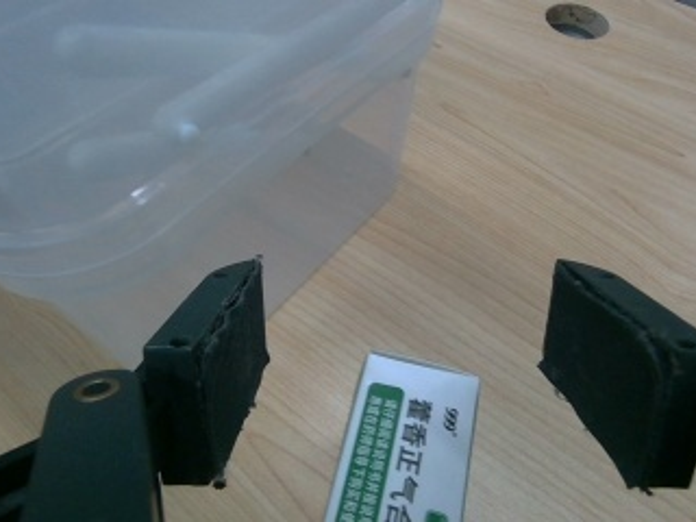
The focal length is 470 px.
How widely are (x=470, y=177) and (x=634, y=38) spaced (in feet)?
0.692

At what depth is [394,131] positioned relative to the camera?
221 mm

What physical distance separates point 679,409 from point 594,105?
0.296m

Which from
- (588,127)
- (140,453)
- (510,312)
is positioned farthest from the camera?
(588,127)

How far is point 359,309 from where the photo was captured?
22.3 cm

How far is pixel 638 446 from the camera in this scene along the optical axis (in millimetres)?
72

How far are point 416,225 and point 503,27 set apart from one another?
0.210 m

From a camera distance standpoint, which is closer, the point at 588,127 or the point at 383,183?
the point at 383,183

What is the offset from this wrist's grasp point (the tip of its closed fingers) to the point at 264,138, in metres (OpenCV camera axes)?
(-0.037, -0.042, 0.025)

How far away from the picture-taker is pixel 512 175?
0.272 meters

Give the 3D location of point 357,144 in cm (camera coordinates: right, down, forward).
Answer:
(0.4, -4.9, 20.0)

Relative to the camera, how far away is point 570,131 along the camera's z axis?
0.294 meters

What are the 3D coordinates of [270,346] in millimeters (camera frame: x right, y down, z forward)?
(-34, 38, 212)

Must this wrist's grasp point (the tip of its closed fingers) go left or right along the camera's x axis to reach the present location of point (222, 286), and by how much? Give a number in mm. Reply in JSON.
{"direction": "left", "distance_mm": 36}

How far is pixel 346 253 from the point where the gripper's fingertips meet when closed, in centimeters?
12.9

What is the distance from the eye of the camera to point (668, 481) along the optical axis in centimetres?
7.0

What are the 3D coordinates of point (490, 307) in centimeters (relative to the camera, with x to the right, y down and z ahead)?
(6.8, 2.2, 22.4)

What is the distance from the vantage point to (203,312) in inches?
3.12

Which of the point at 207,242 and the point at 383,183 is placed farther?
the point at 383,183

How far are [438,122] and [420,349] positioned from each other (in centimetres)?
15.3

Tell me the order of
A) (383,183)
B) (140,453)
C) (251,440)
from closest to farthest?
(140,453)
(251,440)
(383,183)

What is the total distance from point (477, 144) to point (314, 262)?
13.2 centimetres

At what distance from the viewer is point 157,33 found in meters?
0.108

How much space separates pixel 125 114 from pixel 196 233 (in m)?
0.037

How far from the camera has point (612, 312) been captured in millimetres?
79

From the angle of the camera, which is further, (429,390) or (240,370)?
(429,390)

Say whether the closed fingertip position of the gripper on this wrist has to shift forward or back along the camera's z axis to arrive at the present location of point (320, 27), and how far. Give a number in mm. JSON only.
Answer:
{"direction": "forward", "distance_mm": 29}
